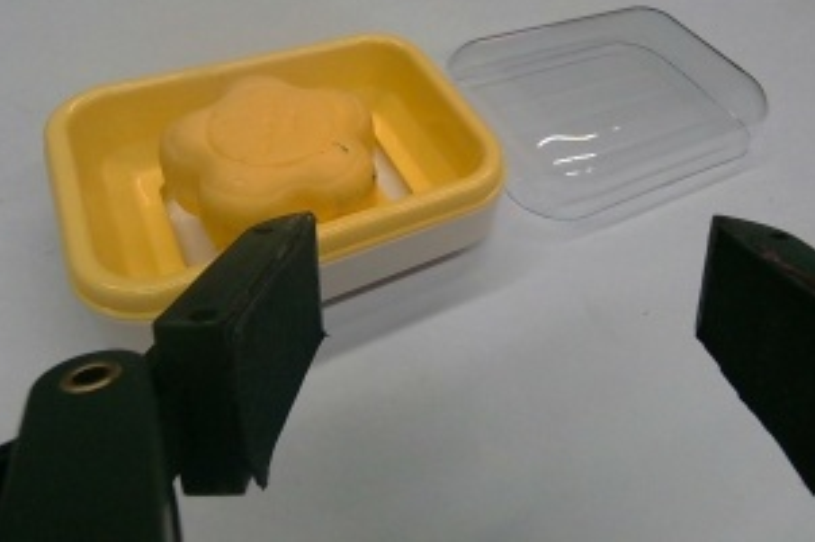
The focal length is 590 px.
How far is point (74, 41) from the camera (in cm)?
26.5
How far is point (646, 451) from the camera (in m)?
0.17
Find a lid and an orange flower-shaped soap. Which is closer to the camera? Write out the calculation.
Lid: pixel (622, 109), depth ≈ 27.6 cm
Orange flower-shaped soap: pixel (268, 155), depth ≈ 16.7 cm
Compare the depths: 16.7 < 27.6
Closer to the camera: orange flower-shaped soap
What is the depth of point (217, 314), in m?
0.07
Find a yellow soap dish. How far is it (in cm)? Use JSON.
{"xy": [133, 254], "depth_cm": 17.8}
